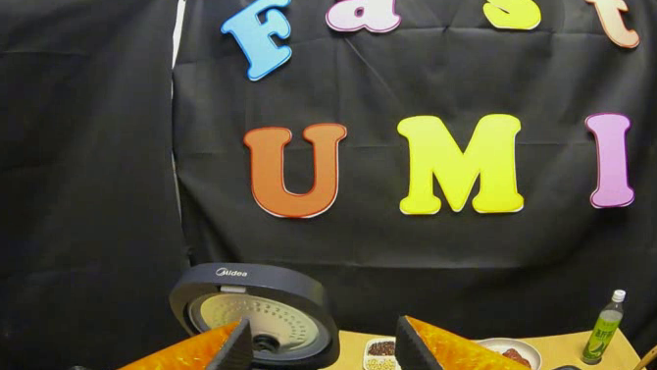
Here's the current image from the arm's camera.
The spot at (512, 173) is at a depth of 728 millimetres.
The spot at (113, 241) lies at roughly 817 millimetres from the camera.
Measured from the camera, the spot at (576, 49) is 604 millimetres away.
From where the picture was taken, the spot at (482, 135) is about 754 millimetres away.
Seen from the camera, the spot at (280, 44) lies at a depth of 950 millimetres.
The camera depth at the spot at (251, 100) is 985 millimetres.
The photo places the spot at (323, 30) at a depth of 895 millimetres.
